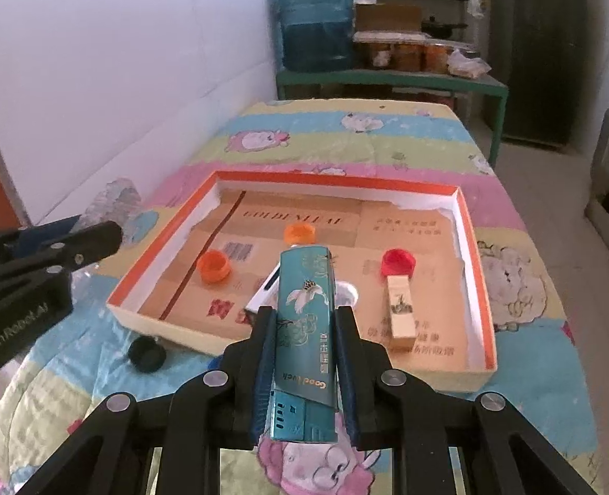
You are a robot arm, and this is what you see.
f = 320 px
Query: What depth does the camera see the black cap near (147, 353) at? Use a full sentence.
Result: The camera depth at the black cap near (147, 353) is 227 mm.
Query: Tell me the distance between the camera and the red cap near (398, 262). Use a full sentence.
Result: From the viewpoint of this photo, the red cap near (398, 262) is 282 mm away.
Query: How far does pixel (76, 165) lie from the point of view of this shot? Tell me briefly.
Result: The camera is separated from pixel (76, 165) by 307 mm.
